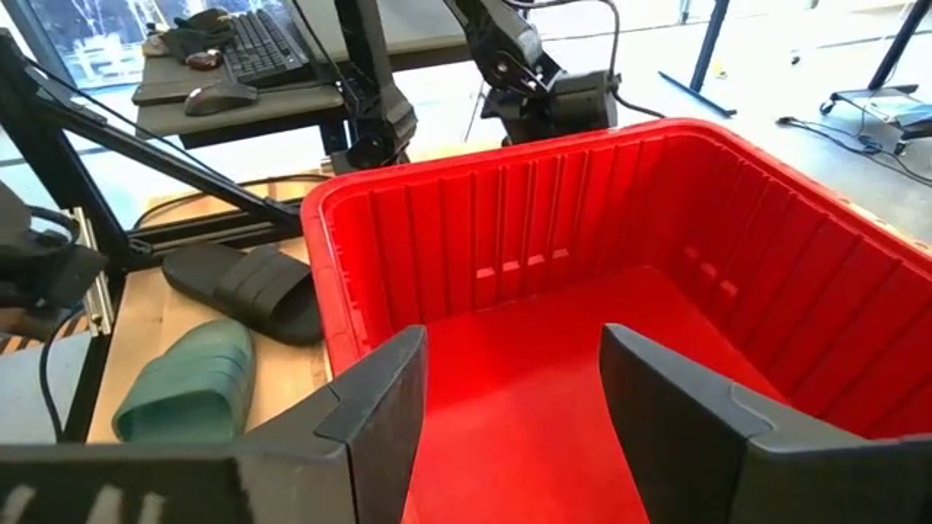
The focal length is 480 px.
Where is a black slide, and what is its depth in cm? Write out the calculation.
Pixel: (254, 284)
Edge pixels: (233, 317), (269, 246)
Size in the image = sqrt((269 - 233)**2 + (317 - 246)**2) = 80 px
Real size ~ 9.7 cm
Distance = focal length * real size / size in the image = 480 * 9.7 / 80 = 58.2 cm
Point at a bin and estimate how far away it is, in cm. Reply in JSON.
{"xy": [642, 226], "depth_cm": 58.3}
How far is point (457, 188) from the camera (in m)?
0.455
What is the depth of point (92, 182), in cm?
54.9
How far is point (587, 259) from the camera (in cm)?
58.3
